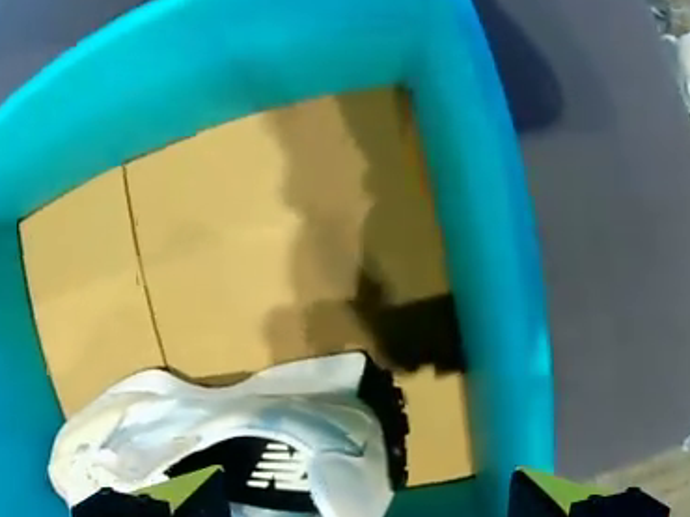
**Question:** Tell me the distance from the viewpoint to pixel (260, 262). Use cm. Just the number.
**Answer:** 25.7

**Question:** Tell me the distance from the viewpoint to pixel (653, 364). Use cm. Just the number.
**Answer:** 23.4

**Question:** Tell me the distance from the viewpoint to pixel (644, 116). Use cm. Just the number.
**Answer:** 22.5

**Question:** Tell me the distance from the viewpoint to pixel (172, 195). Use cm. Just the number.
**Answer:** 26.4

**Question:** Tell me the distance from the viewpoint to pixel (256, 420). Use cm. Just the number.
**Answer:** 17.2

**Question:** Tell me the distance from the viewpoint to pixel (200, 320). Use cm. Just the number.
**Answer:** 26.4

**Question:** I want to know how far pixel (614, 321) is from the camera. Use cm. Just the number.
**Answer:** 23.7

**Question:** How distant is pixel (644, 116) from pixel (256, 420)? Use cm. Just the number.
**Answer:** 33.5

